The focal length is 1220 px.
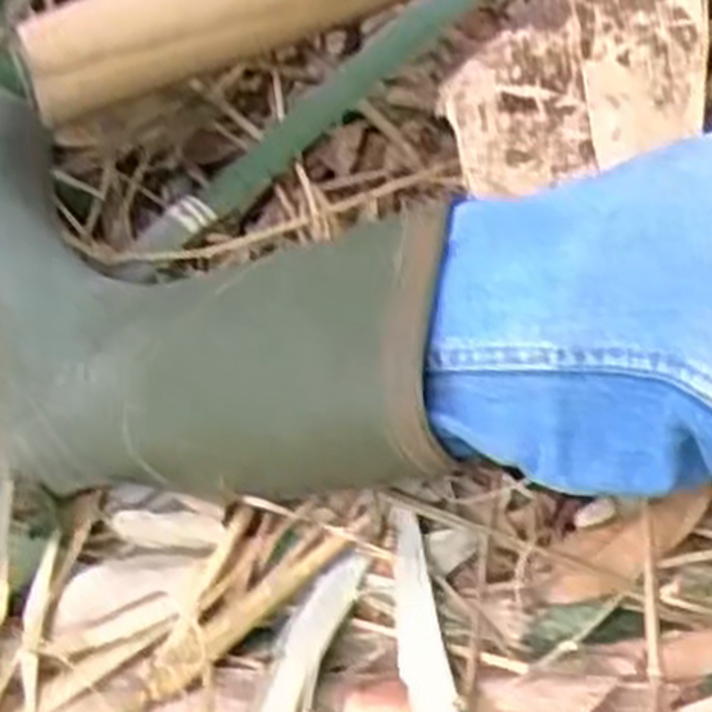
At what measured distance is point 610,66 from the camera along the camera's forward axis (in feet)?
2.443

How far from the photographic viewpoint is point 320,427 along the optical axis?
0.588 meters

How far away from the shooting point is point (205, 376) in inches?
24.31

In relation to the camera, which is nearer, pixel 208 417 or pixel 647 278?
pixel 647 278

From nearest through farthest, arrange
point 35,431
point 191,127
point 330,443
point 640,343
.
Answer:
1. point 640,343
2. point 330,443
3. point 35,431
4. point 191,127

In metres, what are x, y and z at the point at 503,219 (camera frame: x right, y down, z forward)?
(0.070, -0.065, 0.576)

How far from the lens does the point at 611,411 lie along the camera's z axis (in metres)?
0.529

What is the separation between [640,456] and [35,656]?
31.5cm

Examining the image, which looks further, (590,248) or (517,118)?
(517,118)

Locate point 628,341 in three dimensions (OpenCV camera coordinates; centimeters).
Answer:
(11.7, -0.6, 51.7)

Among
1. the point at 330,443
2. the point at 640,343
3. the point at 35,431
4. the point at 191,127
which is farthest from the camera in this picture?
the point at 191,127

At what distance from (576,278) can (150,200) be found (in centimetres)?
51.0

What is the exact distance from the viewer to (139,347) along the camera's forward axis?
646 millimetres

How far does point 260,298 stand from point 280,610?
158 mm

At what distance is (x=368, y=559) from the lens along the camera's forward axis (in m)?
0.611

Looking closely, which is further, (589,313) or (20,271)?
(20,271)

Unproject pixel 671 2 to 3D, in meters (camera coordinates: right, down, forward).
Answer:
(0.194, -0.217, 0.747)

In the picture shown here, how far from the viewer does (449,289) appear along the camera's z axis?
574 mm

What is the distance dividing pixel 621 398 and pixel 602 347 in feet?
0.080

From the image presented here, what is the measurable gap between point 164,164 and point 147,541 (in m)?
0.413

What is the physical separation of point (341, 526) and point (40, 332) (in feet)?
0.662

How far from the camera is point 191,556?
649 millimetres

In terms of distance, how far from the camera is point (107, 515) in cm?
70.2
